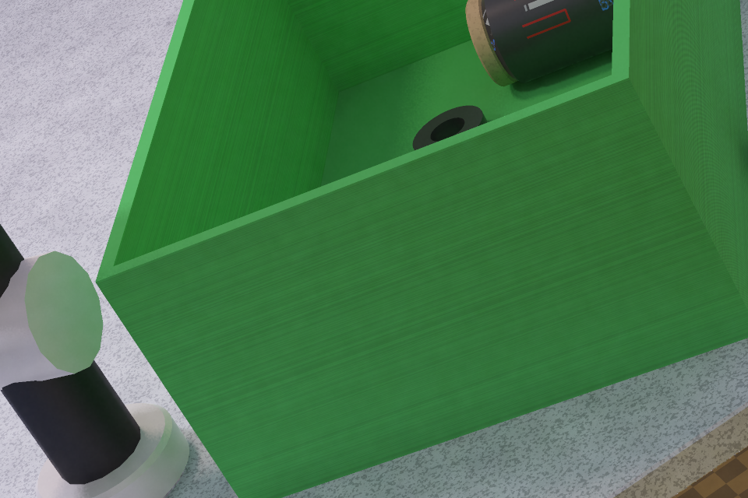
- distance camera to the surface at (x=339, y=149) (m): 2.27
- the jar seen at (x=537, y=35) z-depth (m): 2.14
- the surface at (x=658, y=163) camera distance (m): 1.69
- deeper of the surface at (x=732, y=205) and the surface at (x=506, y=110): surface at (x=506, y=110)
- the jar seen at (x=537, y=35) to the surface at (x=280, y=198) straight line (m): 0.25
